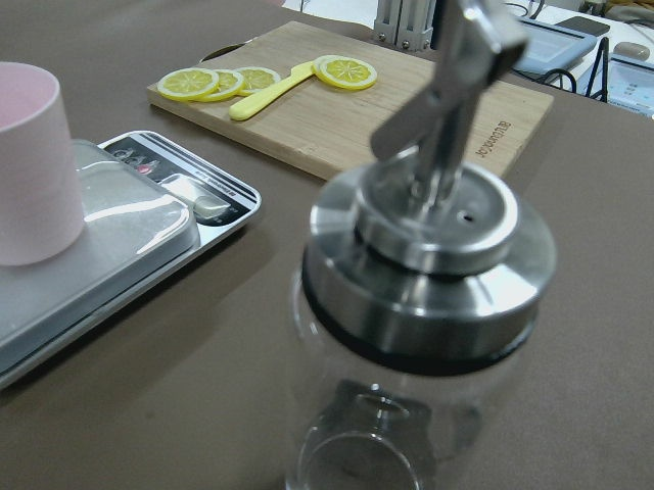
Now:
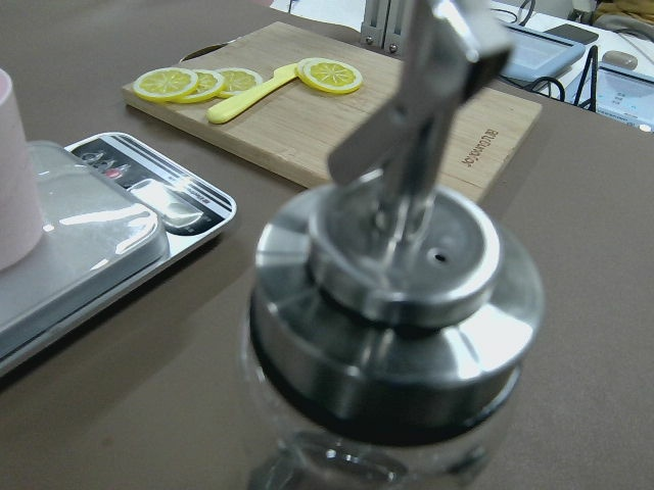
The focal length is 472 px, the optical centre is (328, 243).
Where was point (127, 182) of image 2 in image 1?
[157, 177]
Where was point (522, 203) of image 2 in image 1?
[535, 192]
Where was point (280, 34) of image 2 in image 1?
[295, 33]
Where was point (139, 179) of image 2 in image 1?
[168, 174]
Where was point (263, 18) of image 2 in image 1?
[278, 18]
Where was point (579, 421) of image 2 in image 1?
[593, 395]
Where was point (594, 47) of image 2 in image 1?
[605, 39]
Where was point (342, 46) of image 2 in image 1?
[356, 43]
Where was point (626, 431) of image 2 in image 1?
[639, 404]
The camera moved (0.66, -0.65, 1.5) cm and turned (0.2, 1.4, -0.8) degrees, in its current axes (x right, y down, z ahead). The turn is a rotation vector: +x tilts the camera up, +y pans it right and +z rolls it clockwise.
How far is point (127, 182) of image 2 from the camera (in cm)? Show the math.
Match in image 1: (157, 177)
Lens distortion: small
Without the rotation = (157, 177) rotated by (-0.2, -1.4, 0.8) degrees = (145, 176)
Disparity in x = 145 - 127 = 18 px
Pixels from centre = 145 - 328 = -183 px
Depth = (focal length × move right - pixels from centre × move ahead) / disparity = (472 × 0.66 - (-183) × 1.5) / 18 = (311.52 - (-274.5)) / 18 = 586.02 / 18 = 32.6 cm
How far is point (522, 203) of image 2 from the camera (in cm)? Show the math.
Match in image 1: (535, 192)
Lens distortion: small
Without the rotation = (535, 192) rotated by (-0.2, -1.4, 0.8) degrees = (522, 197)
Disparity in y = 197 - 203 = -6 px, too small to triangulate
Estimated depth ≈ 37.1 cm
